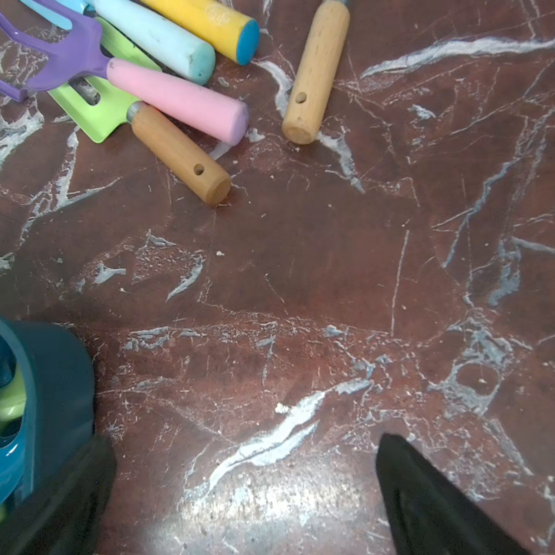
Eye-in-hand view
Only counting the approach direction, the pink handle at 191,102 is forward of the fingertip plane by 16.4 cm.
The sideways correction needed to align the end effector with the wooden handle at 317,70 is 4.3 cm right.
Depth aside, aligning with the pink handle at 191,102 needs a move of 3.6 cm left and 8.9 cm up.
Seen from the camera, the wooden handle at 317,70 lies at a depth of 19.0 cm.
